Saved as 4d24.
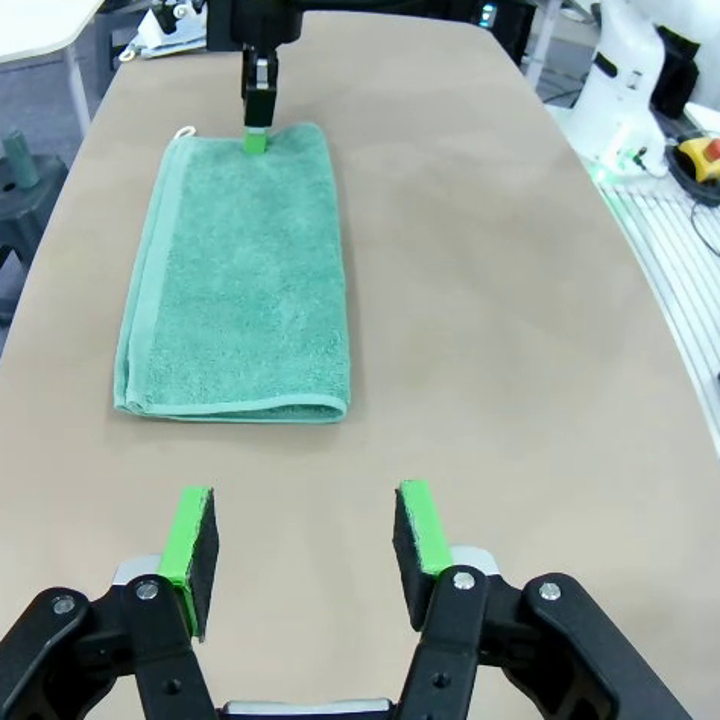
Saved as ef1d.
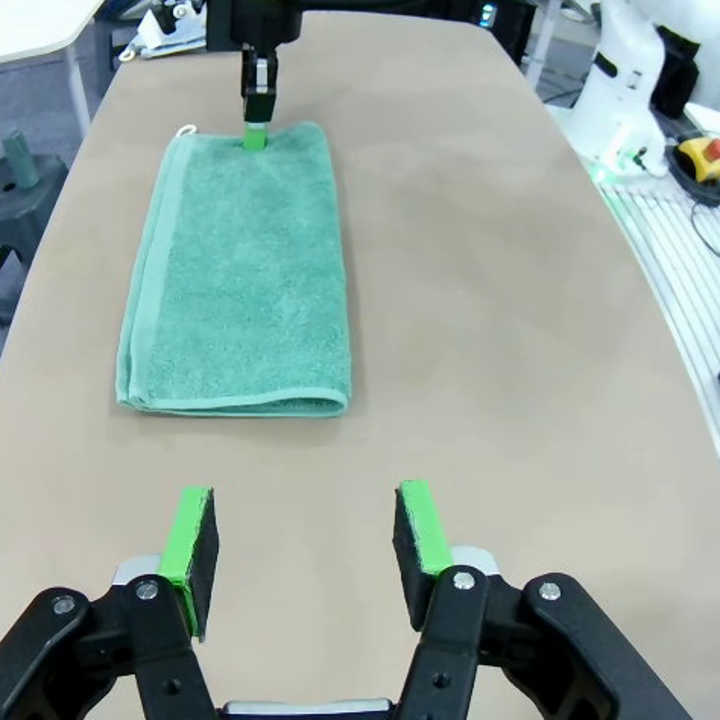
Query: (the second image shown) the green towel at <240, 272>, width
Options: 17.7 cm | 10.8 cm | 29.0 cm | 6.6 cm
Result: 17.7 cm
